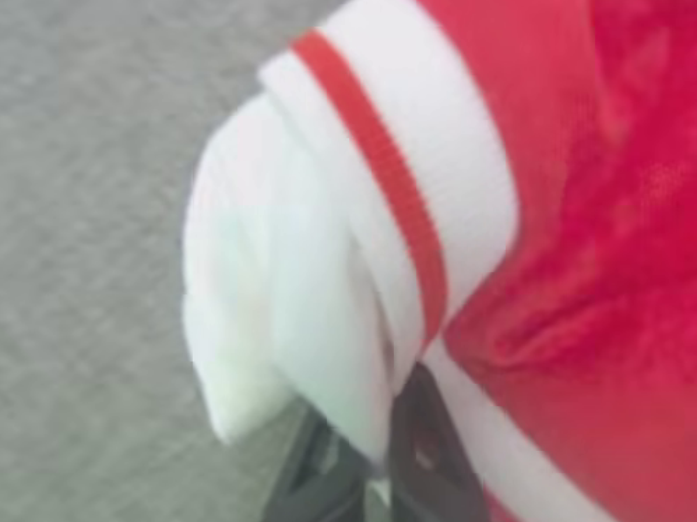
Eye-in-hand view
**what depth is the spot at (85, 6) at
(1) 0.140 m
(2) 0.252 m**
(1)

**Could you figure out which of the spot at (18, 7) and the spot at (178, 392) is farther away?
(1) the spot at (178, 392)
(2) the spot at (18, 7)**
(2)

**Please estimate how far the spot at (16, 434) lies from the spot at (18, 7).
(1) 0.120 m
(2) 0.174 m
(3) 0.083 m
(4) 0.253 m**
(3)

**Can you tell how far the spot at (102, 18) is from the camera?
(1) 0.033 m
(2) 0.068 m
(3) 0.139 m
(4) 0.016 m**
(3)

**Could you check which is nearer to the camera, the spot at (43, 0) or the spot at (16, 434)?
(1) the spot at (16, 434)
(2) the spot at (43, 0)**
(1)

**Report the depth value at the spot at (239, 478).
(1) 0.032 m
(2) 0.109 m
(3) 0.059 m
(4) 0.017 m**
(2)

